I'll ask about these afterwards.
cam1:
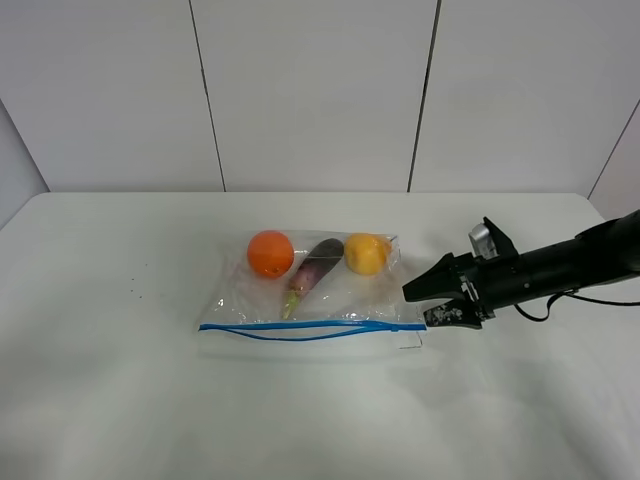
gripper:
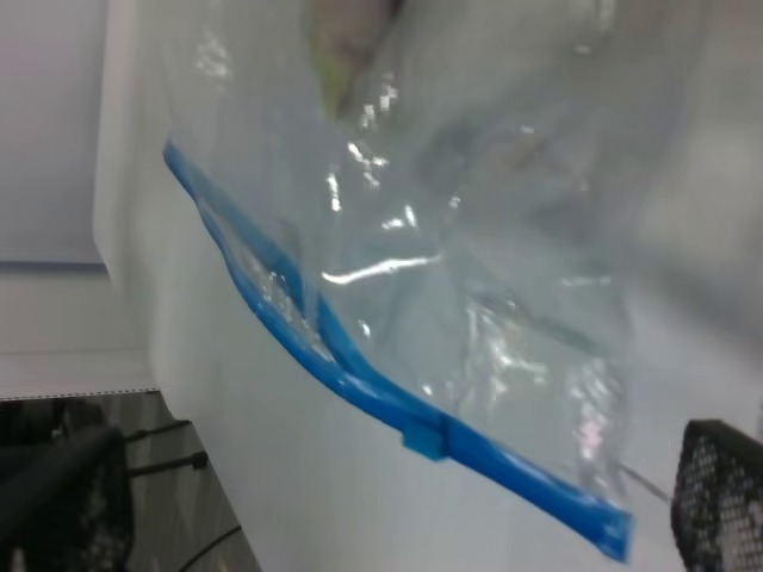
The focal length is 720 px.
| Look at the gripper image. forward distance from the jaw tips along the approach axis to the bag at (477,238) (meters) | 0.114 |
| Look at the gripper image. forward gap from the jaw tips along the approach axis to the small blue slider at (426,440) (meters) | 0.037 |
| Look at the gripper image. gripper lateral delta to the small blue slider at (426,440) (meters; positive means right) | 0.008 |
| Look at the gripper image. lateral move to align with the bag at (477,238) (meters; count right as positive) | 0.030 |
